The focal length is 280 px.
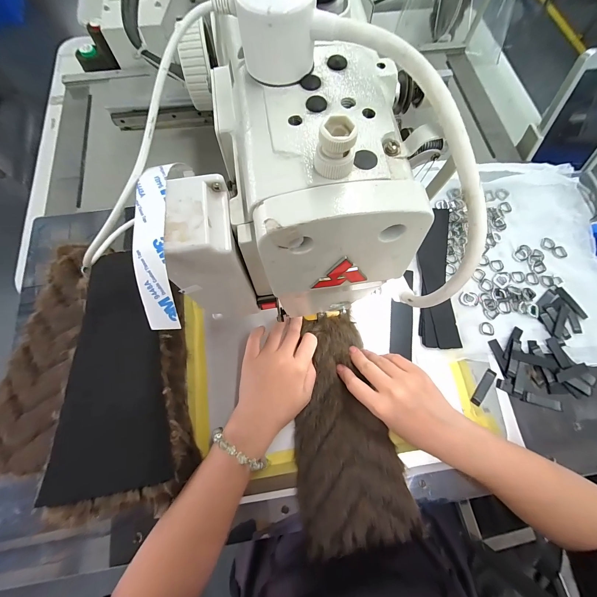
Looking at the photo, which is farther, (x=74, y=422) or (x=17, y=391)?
(x=17, y=391)

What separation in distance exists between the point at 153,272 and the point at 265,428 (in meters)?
0.22

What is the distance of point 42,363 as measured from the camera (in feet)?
1.10

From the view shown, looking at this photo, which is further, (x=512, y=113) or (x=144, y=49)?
(x=512, y=113)

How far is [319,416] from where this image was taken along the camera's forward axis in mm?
326

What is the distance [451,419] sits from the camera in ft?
0.91

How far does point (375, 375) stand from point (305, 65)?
274 mm

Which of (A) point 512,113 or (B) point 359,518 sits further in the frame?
(A) point 512,113

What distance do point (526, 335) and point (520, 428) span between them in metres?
0.12

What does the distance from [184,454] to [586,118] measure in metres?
0.86

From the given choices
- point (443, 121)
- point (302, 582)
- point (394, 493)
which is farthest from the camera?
point (302, 582)

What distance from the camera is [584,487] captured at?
282 mm

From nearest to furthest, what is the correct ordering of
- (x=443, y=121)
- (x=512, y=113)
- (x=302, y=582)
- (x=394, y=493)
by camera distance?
(x=443, y=121), (x=394, y=493), (x=302, y=582), (x=512, y=113)

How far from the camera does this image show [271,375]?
30.0cm

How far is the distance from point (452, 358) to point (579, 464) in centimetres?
18.1

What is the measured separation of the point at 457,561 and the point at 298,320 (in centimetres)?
44.2

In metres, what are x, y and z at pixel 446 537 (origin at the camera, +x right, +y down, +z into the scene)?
(0.227, 0.366, 0.426)

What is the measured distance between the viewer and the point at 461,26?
672 millimetres

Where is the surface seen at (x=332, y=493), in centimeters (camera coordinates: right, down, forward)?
(3.7, 21.3, 30.4)

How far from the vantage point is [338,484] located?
1.004 feet

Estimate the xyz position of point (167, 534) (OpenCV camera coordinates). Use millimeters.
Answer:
(-121, 218, 257)

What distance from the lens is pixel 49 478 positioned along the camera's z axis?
0.854 feet

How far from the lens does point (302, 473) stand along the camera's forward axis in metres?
0.31
